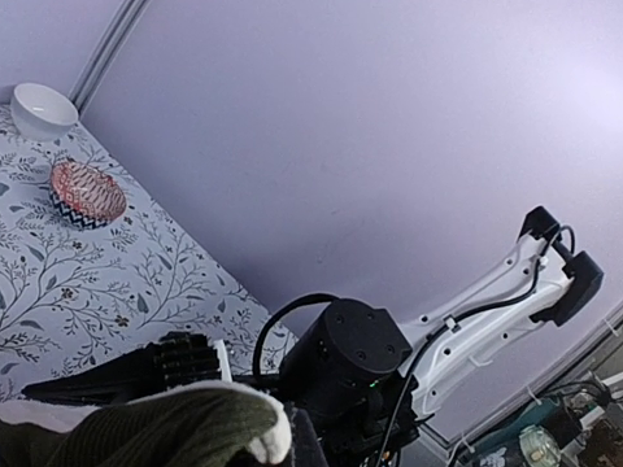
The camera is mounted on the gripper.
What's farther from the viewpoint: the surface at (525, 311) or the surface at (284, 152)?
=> The surface at (284, 152)
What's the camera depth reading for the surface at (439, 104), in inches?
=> 25 inches
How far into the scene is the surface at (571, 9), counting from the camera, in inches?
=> 22 inches
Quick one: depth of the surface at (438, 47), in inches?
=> 25 inches
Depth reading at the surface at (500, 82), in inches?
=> 24 inches
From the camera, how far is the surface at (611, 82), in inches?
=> 22 inches
